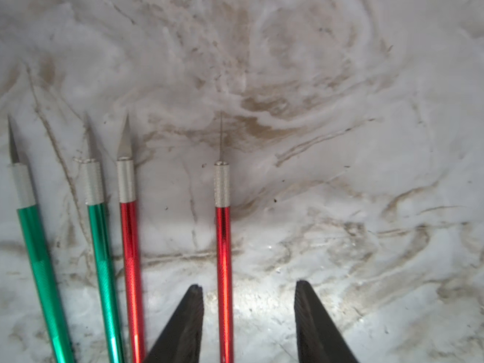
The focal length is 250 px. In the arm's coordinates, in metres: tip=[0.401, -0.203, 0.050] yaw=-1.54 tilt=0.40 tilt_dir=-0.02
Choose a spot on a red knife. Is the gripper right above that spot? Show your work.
Red knife: pixel (224, 232)
Spot straight below the gripper: (244, 252)
Gap right in the image ≈ -0.010 m
Gap up in the image ≈ 0.011 m
Image right, in the arm's axes = (cos(yaw), sin(yaw)) = (cos(-1.54), sin(-1.54)) = (0.031, -1.000)
Image up, in the arm's axes = (-sin(yaw), cos(yaw)) = (1.000, 0.031)
Move = gap right × image right + gap up × image up = -0.010 × (0.031, -1.000) + 0.011 × (1.000, 0.031) = (0.011, 0.010) m
Target = tip + move = (0.401, -0.203) + (0.011, 0.010) = (0.412, -0.193) m
Distance to move = √(0.011² + 0.010²) = 0.015 m
Lined up (within 0.02 m)? 0.015 < 0.02, so yes
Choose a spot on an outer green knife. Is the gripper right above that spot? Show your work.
Outer green knife: pixel (35, 251)
Spot straight below the gripper: (244, 252)
Gap right in the image ≈ -0.107 m
Gap up in the image ≈ 0.003 m
Image right, in the arm's axes = (cos(yaw), sin(yaw)) = (cos(-1.54), sin(-1.54)) = (0.031, -1.000)
Image up, in the arm's axes = (-sin(yaw), cos(yaw)) = (1.000, 0.031)
Move = gap right × image right + gap up × image up = -0.107 × (0.031, -1.000) + 0.003 × (1.000, 0.031) = (0.000, 0.107) m
Target = tip + move = (0.401, -0.203) + (0.000, 0.107) = (0.401, -0.096) m
Distance to move = √(0.000² + 0.107²) = 0.107 m
Lined up (within 0.02 m)? 0.107 ≥ 0.02, so no
